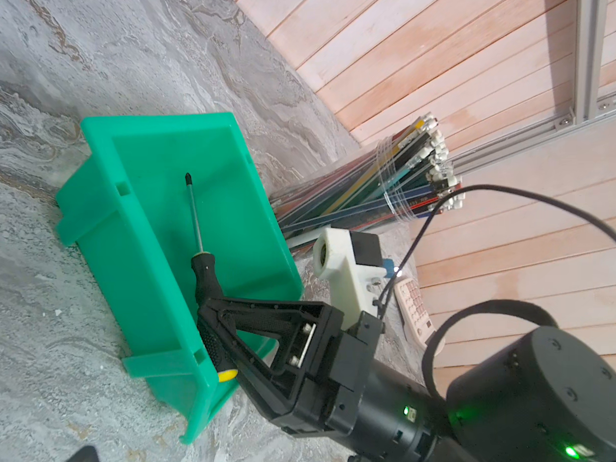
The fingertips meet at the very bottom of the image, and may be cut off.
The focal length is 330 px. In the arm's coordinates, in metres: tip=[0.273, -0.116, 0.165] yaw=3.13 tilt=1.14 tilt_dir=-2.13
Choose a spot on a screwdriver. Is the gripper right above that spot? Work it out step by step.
Screwdriver: pixel (204, 277)
Where the gripper would land: (66, 441)
Gap right in the picture ≈ 0.045 m
Gap up in the picture ≈ 0.091 m
Picture right, in the arm's axes = (cos(yaw), sin(yaw)) = (cos(3.13), sin(3.13)) = (-1.000, 0.012)
Picture up, in the arm's axes = (-sin(yaw), cos(yaw)) = (-0.012, -1.000)
Move = gap right * picture right + gap up * picture up = 0.045 * (-1.000, 0.012) + 0.091 * (-0.012, -1.000) = (-0.046, -0.090) m
Goal = tip + move = (0.273, -0.116) + (-0.046, -0.090) = (0.227, -0.206) m
Length of the move = sqrt((-0.046)^2 + (-0.090)^2) = 0.101 m
Lined up (within 0.02 m)? 0.101 >= 0.02, so no
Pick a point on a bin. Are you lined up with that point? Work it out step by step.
Bin: pixel (135, 252)
Where the gripper would land: (66, 441)
Gap right in the picture ≈ -0.007 m (as if seen from straight overhead; perspective puts the point's pixel right of the landing spot)
Gap up in the picture ≈ 0.087 m
Picture right, in the arm's axes = (cos(yaw), sin(yaw)) = (cos(3.13), sin(3.13)) = (-1.000, 0.012)
Picture up, in the arm's axes = (-sin(yaw), cos(yaw)) = (-0.012, -1.000)
Move = gap right * picture right + gap up * picture up = -0.007 * (-1.000, 0.012) + 0.087 * (-0.012, -1.000) = (0.006, -0.087) m
Goal = tip + move = (0.273, -0.116) + (0.006, -0.087) = (0.279, -0.203) m
Length of the move = sqrt(0.006^2 + (-0.087)^2) = 0.087 m
Lined up (within 0.02 m)? 0.087 >= 0.02, so no
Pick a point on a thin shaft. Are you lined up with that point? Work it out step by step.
Thin shaft: pixel (194, 215)
Where the gripper would land: (66, 441)
Gap right in the picture ≈ 0.050 m
Gap up in the picture ≈ 0.150 m
Picture right, in the arm's axes = (cos(yaw), sin(yaw)) = (cos(3.13), sin(3.13)) = (-1.000, 0.012)
Picture up, in the arm's axes = (-sin(yaw), cos(yaw)) = (-0.012, -1.000)
Move = gap right * picture right + gap up * picture up = 0.050 * (-1.000, 0.012) + 0.150 * (-0.012, -1.000) = (-0.052, -0.149) m
Goal = tip + move = (0.273, -0.116) + (-0.052, -0.149) = (0.221, -0.265) m
Length of the move = sqrt((-0.052)^2 + (-0.149)^2) = 0.158 m
Lined up (within 0.02 m)? 0.158 >= 0.02, so no
